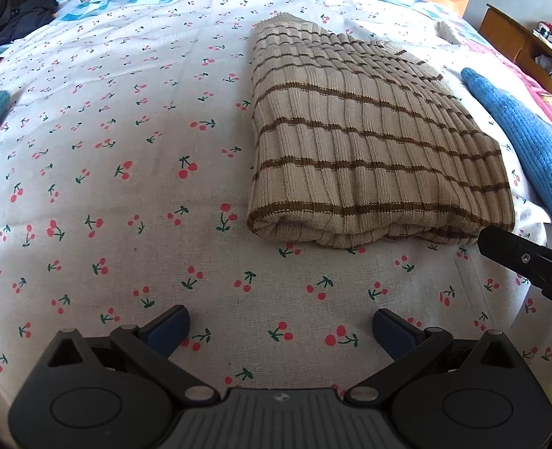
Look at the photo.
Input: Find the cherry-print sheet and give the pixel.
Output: x=109, y=171
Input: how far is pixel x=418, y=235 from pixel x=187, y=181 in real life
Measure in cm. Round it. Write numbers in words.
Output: Fifteen centimetres
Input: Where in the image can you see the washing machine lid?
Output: No washing machine lid in this image
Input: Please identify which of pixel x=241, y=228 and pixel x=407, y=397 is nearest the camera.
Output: Pixel x=407, y=397
